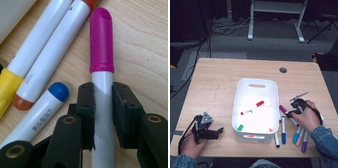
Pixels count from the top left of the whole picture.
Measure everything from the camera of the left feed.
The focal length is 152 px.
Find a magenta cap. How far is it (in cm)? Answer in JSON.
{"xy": [101, 42], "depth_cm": 8.7}
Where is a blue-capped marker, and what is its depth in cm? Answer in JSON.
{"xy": [57, 91], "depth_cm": 10.2}
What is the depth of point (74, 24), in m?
0.108
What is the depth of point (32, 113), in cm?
10.1
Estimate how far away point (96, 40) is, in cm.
8.8
